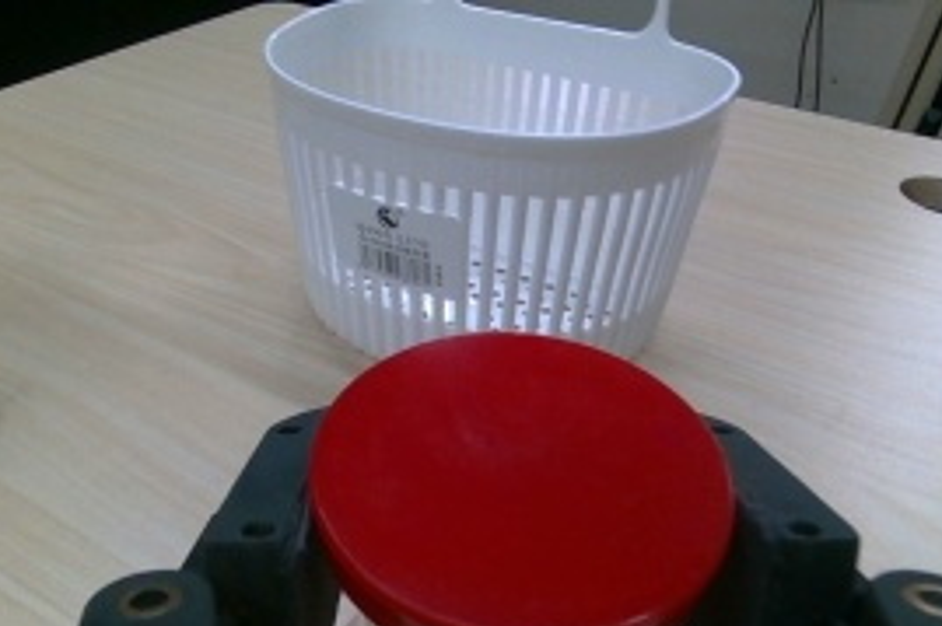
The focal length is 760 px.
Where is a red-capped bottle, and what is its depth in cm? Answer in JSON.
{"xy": [523, 491], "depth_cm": 6.8}
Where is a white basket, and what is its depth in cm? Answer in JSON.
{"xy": [499, 134], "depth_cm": 20.5}
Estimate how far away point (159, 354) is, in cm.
29.6
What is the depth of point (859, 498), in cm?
24.7
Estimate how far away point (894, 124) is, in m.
1.38
